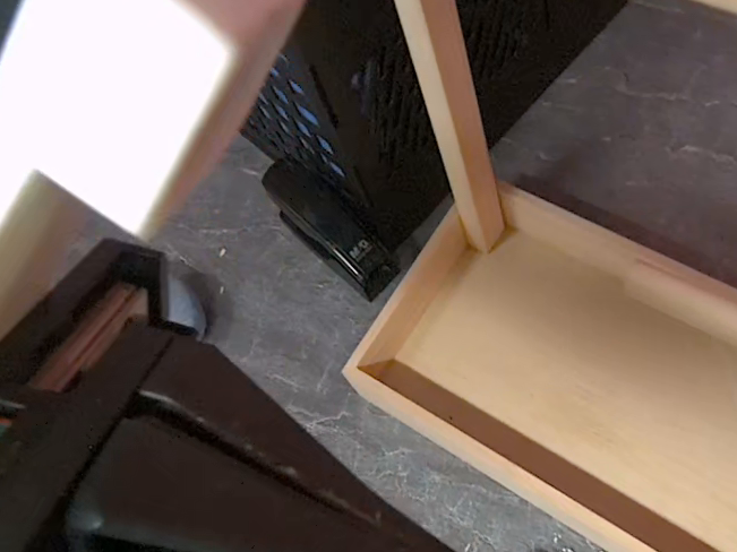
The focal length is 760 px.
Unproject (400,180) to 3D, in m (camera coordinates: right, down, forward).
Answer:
(0.023, -0.052, 0.491)

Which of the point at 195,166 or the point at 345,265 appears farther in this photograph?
the point at 345,265

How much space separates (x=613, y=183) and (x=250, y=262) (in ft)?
0.838

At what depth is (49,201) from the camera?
0.100 meters

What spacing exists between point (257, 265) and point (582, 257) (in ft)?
0.747

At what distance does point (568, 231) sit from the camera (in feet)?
1.523

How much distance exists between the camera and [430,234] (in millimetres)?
527

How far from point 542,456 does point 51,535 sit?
0.353m

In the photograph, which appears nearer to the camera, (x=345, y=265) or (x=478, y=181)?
(x=478, y=181)

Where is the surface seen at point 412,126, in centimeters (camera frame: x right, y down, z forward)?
(3.0, -8.0, 47.2)

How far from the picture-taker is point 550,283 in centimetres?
48.1

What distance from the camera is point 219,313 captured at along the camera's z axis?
0.548 m

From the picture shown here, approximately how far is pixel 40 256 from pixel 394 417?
371 millimetres

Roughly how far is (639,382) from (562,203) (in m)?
0.132

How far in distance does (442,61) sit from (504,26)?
0.421 feet

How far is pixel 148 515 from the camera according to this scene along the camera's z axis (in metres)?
0.120

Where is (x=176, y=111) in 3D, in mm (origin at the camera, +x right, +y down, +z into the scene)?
(-20, -15, 87)

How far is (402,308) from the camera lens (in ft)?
1.549

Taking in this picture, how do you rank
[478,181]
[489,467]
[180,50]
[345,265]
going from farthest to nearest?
[345,265] > [478,181] > [489,467] > [180,50]

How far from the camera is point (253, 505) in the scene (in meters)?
0.129

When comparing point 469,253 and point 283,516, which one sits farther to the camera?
point 469,253

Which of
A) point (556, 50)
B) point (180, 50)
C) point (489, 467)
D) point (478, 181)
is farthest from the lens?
point (556, 50)

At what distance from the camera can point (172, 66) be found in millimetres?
86
